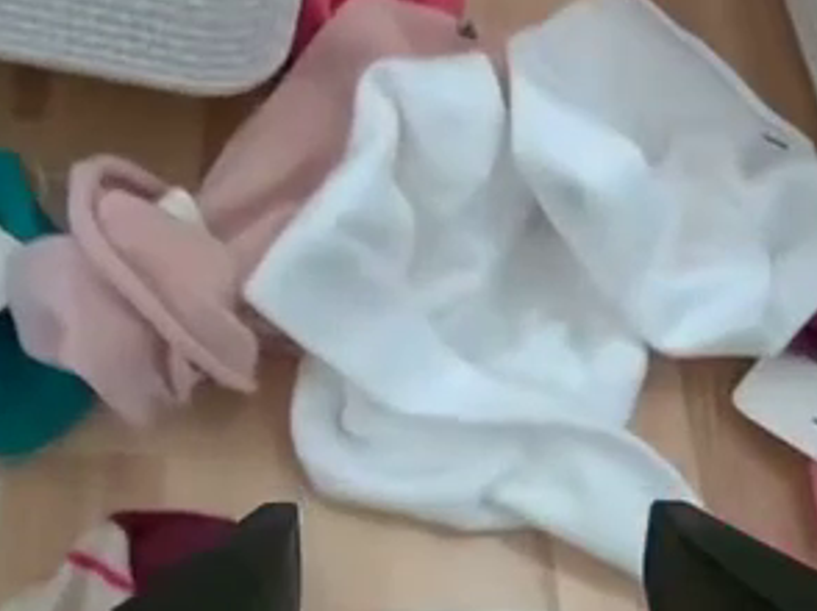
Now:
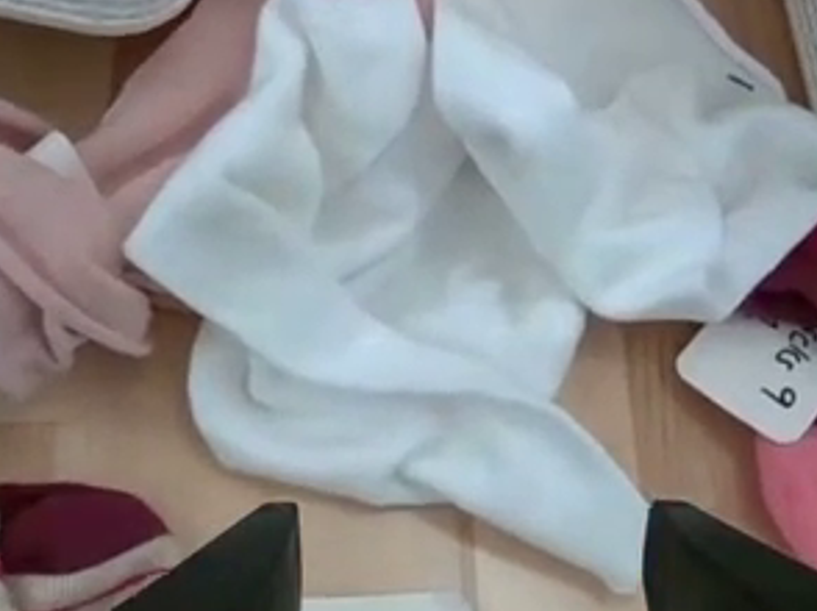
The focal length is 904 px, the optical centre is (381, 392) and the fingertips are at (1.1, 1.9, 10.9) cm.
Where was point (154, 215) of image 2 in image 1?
[272, 259]
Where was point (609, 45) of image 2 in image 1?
[656, 110]
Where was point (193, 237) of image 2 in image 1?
[307, 279]
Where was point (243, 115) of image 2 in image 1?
[349, 170]
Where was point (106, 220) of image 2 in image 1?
[229, 265]
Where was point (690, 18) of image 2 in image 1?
[726, 85]
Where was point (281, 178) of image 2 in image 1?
[382, 227]
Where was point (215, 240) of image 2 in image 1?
[326, 282]
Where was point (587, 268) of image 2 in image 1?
[651, 309]
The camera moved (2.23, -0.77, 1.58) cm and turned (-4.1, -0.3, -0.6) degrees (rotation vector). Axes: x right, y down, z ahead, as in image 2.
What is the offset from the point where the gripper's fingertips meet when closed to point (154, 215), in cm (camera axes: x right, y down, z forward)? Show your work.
In image 1: (272, 259)
Lens distortion: small
With the camera's turn undone = (272, 259) rotated by (4.1, 0.3, 0.6) degrees = (277, 191)
Parallax in x = 277 - 154 = 123 px
Pixels from centre = 277 - 381 = -104 px
Depth = (focal length · move right - pixels from centre · move ahead) / parallax = (904 · 2.23 - (-104) · 1.58) / 123 = (2015.92 - (-164.32)) / 123 = 2180.24 / 123 = 17.7 cm
Right of the camera = (x - centre x) · depth / focal length = (154 - 381) · 17.7 / 904 = -4.4 cm
Down from the camera = (y - centre y) · depth / focal length = (215 - 392) · 17.7 / 904 = -3.5 cm
Offset = (right, down, depth) - fingertips = (-4.4, -3.5, 17.7) - (1.1, 1.9, 10.9) = (-5.5, -5.4, 6.8) cm
Would closing now pinch that exact spot? no
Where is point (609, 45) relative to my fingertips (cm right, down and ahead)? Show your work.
In image 1: (656, 110)
Lens distortion: small
With the camera's turn undone = (656, 110) rotated by (4.1, 0.3, 0.6) degrees = (672, 40)
Parallax in x = 672 - 609 = 63 px
Pixels from centre = 672 - 381 = 291 px
Depth = (focal length · move right - pixels from centre · move ahead) / parallax = (904 · 2.23 - 291 · 1.58) / 63 = (2015.92 - 459.78) / 63 = 1556.14 / 63 = 24.7 cm
Right of the camera = (x - centre x) · depth / focal length = (609 - 381) · 24.7 / 904 = 6.2 cm
Down from the camera = (y - centre y) · depth / focal length = (45 - 392) · 24.7 / 904 = -9.5 cm
Offset = (right, down, depth) - fingertips = (6.2, -9.5, 24.7) - (1.1, 1.9, 10.9) = (5.1, -11.4, 13.8) cm
Would closing now pinch that exact spot? no
